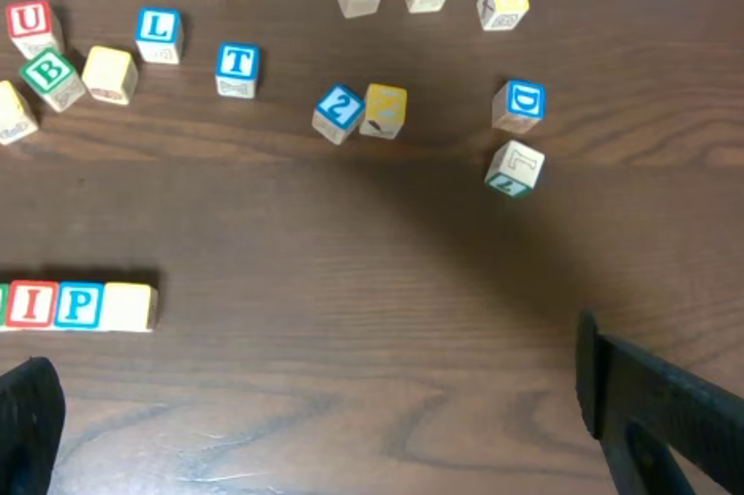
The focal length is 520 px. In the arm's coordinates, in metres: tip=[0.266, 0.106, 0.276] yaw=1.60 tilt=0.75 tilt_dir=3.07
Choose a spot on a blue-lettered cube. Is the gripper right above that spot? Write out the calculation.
Blue-lettered cube: pixel (516, 106)
Spot straight below the gripper: (276, 383)
Gap right in the image ≈ 0.186 m
Gap up in the image ≈ 0.210 m
Image right, in the arm's axes = (cos(yaw), sin(yaw)) = (cos(1.60), sin(1.60)) = (-0.029, 1.000)
Image up, in the arm's axes = (-sin(yaw), cos(yaw)) = (-1.000, -0.029)
Move = gap right * image right + gap up * image up = 0.186 * (-0.029, 1.000) + 0.210 * (-1.000, -0.029) = (-0.215, 0.180) m
Goal = tip + move = (0.266, 0.106) + (-0.215, 0.180) = (0.051, 0.286) m
Length of the move = sqrt((-0.215)^2 + 0.180^2) = 0.280 m
Lined up (within 0.02 m)? 0.280 >= 0.02, so no
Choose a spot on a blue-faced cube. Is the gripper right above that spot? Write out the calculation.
Blue-faced cube: pixel (239, 54)
Spot straight below the gripper: (276, 383)
Gap right in the image ≈ -0.035 m
Gap up in the image ≈ 0.241 m
Image right, in the arm's axes = (cos(yaw), sin(yaw)) = (cos(1.60), sin(1.60)) = (-0.029, 1.000)
Image up, in the arm's axes = (-sin(yaw), cos(yaw)) = (-1.000, -0.029)
Move = gap right * image right + gap up * image up = -0.035 * (-0.029, 1.000) + 0.241 * (-1.000, -0.029) = (-0.240, -0.042) m
Goal = tip + move = (0.266, 0.106) + (-0.240, -0.042) = (0.026, 0.064) m
Length of the move = sqrt((-0.240)^2 + (-0.042)^2) = 0.244 m
Lined up (within 0.02 m)? 0.244 >= 0.02, so no
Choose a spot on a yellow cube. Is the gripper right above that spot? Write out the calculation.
Yellow cube: pixel (383, 98)
Spot straight below the gripper: (276, 383)
Gap right in the image ≈ 0.077 m
Gap up in the image ≈ 0.210 m
Image right, in the arm's axes = (cos(yaw), sin(yaw)) = (cos(1.60), sin(1.60)) = (-0.029, 1.000)
Image up, in the arm's axes = (-sin(yaw), cos(yaw)) = (-1.000, -0.029)
Move = gap right * image right + gap up * image up = 0.077 * (-0.029, 1.000) + 0.210 * (-1.000, -0.029) = (-0.212, 0.071) m
Goal = tip + move = (0.266, 0.106) + (-0.212, 0.071) = (0.054, 0.177) m
Length of the move = sqrt((-0.212)^2 + 0.071^2) = 0.224 m
Lined up (within 0.02 m)? 0.224 >= 0.02, so no
